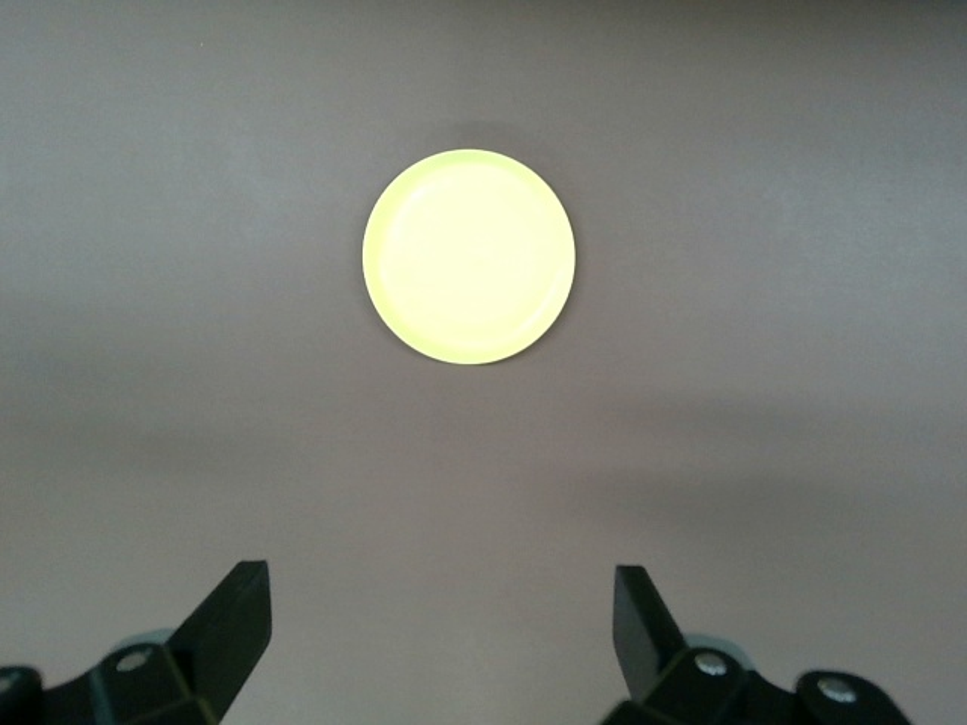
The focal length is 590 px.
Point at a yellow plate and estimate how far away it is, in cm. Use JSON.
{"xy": [469, 245], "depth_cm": 52.7}
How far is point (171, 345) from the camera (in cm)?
55.0
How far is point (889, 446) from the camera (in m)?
0.543
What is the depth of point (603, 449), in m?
0.552
